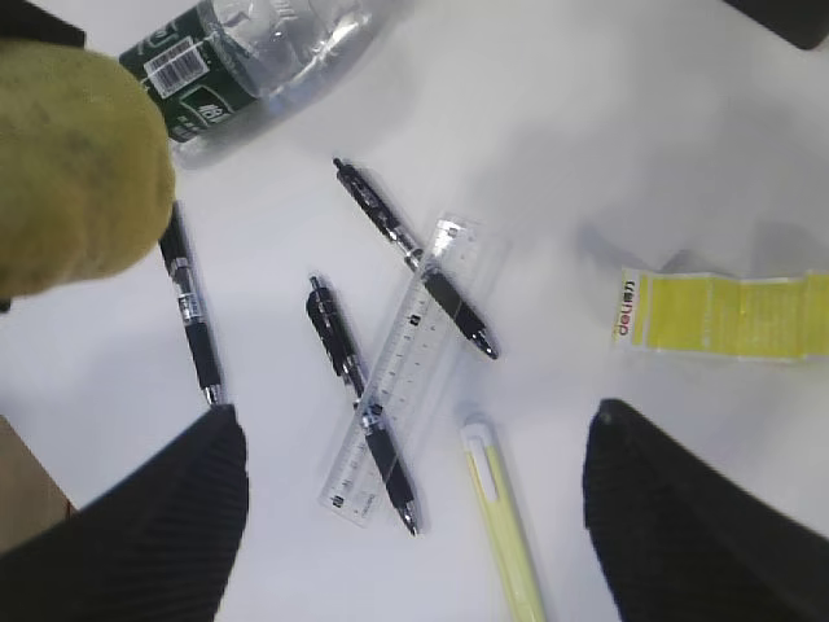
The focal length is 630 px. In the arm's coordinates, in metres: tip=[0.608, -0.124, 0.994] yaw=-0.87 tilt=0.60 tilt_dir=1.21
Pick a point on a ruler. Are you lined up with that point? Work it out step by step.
Ruler: at (421, 331)
Where the gripper would land if lowered straight down: (532, 369)
Gap right in the picture ≈ -0.059 m
Gap up in the picture ≈ 0.021 m
Picture right, in the arm's axes = (cos(yaw), sin(yaw)) = (cos(-0.87), sin(-0.87)) = (0.645, -0.764)
Picture up, in the arm's axes = (-sin(yaw), cos(yaw)) = (0.764, 0.645)
Move = gap right × picture right + gap up × picture up = -0.059 × (0.645, -0.764) + 0.021 × (0.764, 0.645) = (-0.022, 0.059) m
Target = tip + move = (0.608, -0.124) + (-0.022, 0.059) = (0.586, -0.065) m
Length of the move = √((-0.022)² + 0.059²) = 0.063 m
Lined up (within 0.02 m)? 0.063 ≥ 0.02, so no
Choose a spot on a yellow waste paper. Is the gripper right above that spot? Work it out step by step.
Yellow waste paper: at (709, 314)
Where the gripper would land if lowered straight down: (532, 369)
Gap right in the picture ≈ 0.080 m
Gap up in the picture ≈ 0.027 m
Picture right, in the arm's axes = (cos(yaw), sin(yaw)) = (cos(-0.87), sin(-0.87)) = (0.645, -0.764)
Picture up, in the arm's axes = (-sin(yaw), cos(yaw)) = (0.764, 0.645)
Move = gap right × picture right + gap up × picture up = 0.080 × (0.645, -0.764) + 0.027 × (0.764, 0.645) = (0.072, -0.044) m
Target = tip + move = (0.608, -0.124) + (0.072, -0.044) = (0.680, -0.168) m
Length of the move = √(0.072² + (-0.044)²) = 0.084 m
Lined up (within 0.02 m)? 0.084 ≥ 0.02, so no
